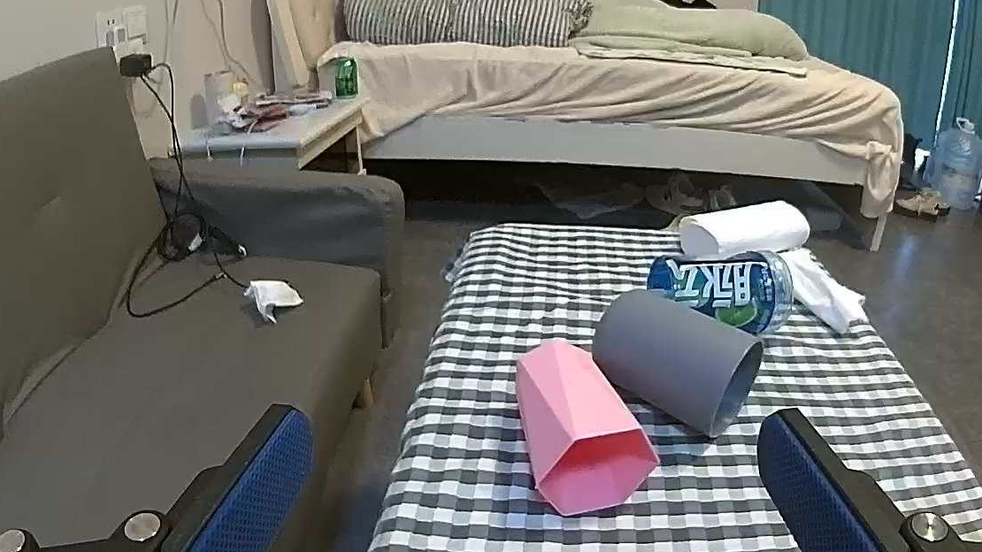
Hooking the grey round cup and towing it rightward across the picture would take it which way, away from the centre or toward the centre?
Away from the centre.
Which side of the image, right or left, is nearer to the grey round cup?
Right.
